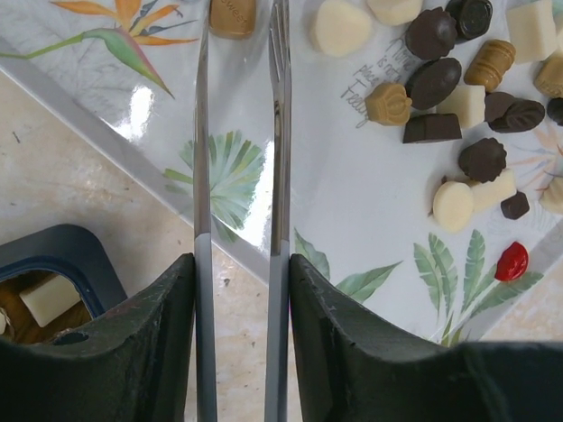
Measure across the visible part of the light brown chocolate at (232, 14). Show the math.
True size ≈ 2.6 cm
Edges: (209, 14), (255, 14)
Size in pixels = 255 - 209 = 46 px
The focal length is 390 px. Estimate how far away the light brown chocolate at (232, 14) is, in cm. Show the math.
Depth = focal length * true size / size in pixels = 390 * 2.6 / 46 = 22.0 cm
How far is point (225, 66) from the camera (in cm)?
22.9
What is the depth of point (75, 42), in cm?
21.1
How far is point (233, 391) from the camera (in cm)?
30.0
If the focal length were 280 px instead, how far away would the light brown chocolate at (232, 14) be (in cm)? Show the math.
Depth = focal length * true size / size in pixels = 280 * 2.6 / 46 = 15.8 cm
